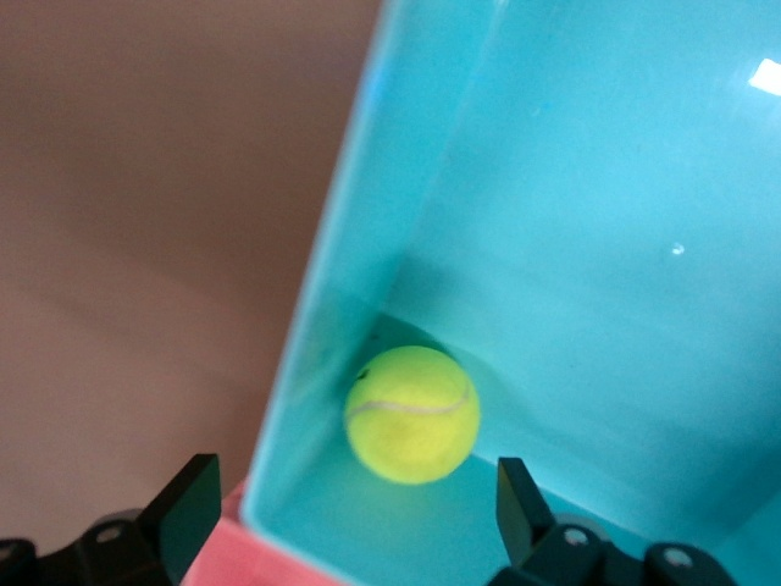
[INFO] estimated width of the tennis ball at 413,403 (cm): 7.1
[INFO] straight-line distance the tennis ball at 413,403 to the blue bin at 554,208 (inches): 4.7
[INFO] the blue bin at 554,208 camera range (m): 0.231
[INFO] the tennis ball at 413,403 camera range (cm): 23.6
